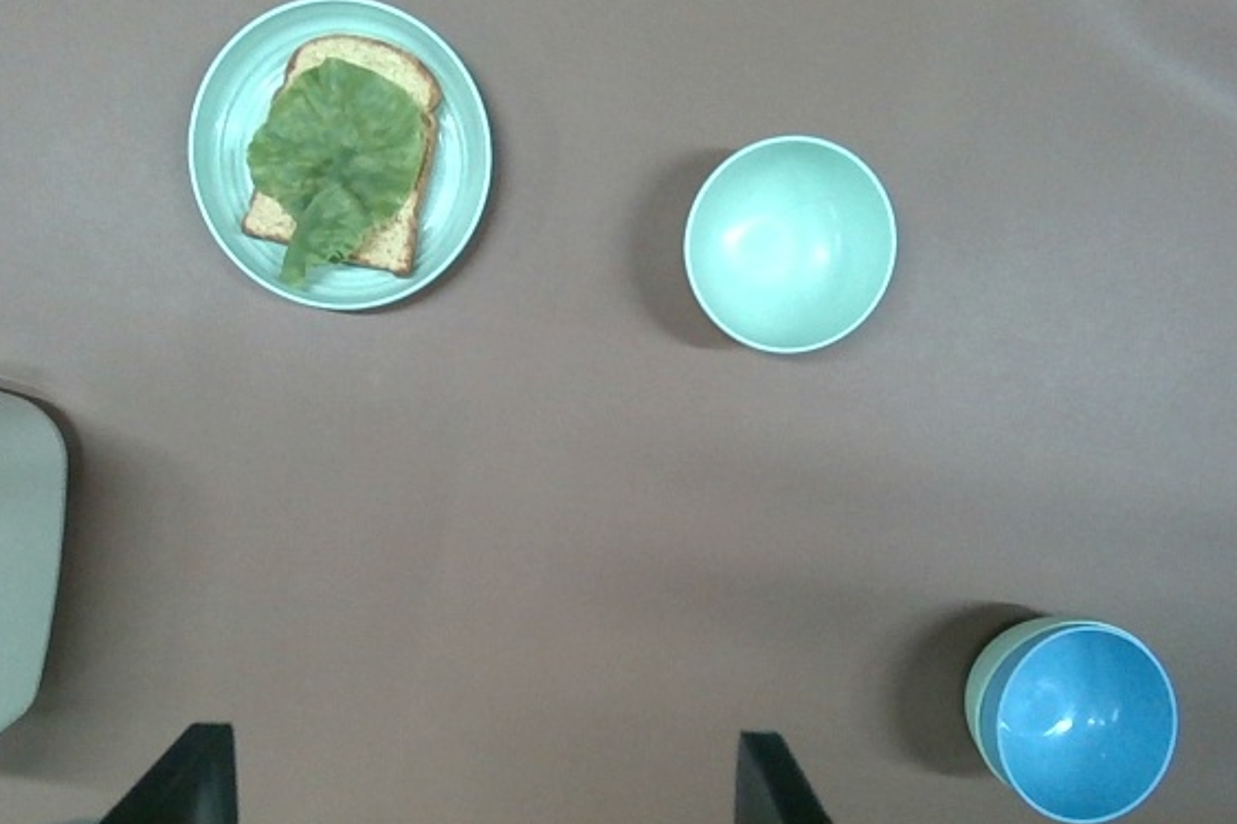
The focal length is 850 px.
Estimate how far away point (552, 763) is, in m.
0.64
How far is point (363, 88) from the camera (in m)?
0.55
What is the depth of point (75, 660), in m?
0.63
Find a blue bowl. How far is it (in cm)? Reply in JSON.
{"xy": [1073, 708], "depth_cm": 61.9}
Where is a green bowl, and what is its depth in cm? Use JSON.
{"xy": [789, 231], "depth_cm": 57.9}
